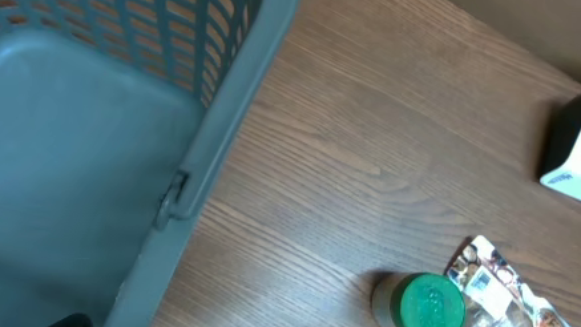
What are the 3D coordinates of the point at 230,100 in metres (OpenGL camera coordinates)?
(-0.027, 0.029, -0.205)

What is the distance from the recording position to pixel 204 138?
0.656 feet

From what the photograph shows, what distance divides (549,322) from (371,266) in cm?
21.7

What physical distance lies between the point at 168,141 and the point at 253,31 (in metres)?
0.267

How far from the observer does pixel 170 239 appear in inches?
7.46

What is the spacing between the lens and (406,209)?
494mm

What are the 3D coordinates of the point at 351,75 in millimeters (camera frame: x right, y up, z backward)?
(74, 106, -524)

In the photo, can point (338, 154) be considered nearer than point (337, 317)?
No

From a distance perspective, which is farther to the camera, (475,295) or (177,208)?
(475,295)

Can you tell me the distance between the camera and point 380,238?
481 mm

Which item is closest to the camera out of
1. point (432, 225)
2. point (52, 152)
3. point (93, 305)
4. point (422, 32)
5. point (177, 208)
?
point (177, 208)

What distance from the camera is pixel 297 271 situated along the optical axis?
0.460 m

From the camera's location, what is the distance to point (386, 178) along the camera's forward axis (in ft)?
1.639

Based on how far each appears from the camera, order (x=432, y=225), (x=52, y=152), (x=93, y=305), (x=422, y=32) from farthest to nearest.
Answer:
(x=422, y=32) → (x=432, y=225) → (x=52, y=152) → (x=93, y=305)

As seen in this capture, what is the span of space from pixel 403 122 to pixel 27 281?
42.7cm

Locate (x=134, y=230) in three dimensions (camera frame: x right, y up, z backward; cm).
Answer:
(-15.3, -6.7, -43.3)

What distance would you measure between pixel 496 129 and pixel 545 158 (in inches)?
2.92

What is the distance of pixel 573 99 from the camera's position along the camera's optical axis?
52.2 centimetres

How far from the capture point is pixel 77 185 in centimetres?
43.6

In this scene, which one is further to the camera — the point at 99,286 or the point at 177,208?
the point at 99,286

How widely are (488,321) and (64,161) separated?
1.540 feet

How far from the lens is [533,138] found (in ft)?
1.773

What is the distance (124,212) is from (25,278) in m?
0.104
